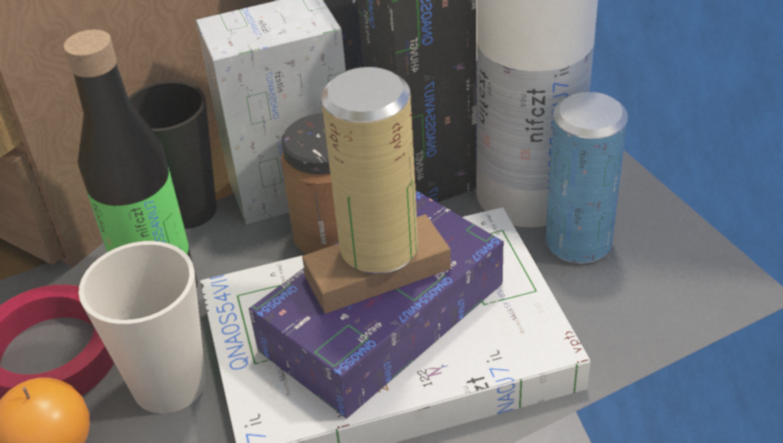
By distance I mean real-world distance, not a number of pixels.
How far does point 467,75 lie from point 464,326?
0.20m

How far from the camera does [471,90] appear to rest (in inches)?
32.57

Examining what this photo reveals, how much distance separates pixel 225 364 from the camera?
0.73 meters

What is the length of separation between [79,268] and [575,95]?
16.60 inches

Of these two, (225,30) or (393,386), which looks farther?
(225,30)

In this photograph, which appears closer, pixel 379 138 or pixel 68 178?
pixel 379 138

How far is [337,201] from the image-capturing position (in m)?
0.66

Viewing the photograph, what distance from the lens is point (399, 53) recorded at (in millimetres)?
774

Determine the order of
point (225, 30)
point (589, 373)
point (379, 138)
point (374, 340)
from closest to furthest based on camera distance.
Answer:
point (379, 138)
point (374, 340)
point (589, 373)
point (225, 30)

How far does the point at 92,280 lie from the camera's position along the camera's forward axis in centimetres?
69.9

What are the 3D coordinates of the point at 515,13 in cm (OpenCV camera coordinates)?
(8.7, -14.6, 72.9)

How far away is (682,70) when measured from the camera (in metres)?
1.11

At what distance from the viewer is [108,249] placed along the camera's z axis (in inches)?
30.52

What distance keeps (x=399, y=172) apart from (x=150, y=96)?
299 mm

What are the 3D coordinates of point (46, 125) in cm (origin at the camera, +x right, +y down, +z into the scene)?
(-25.7, -7.1, 77.8)

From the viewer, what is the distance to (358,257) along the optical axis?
2.241ft

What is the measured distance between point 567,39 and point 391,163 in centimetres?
19.4
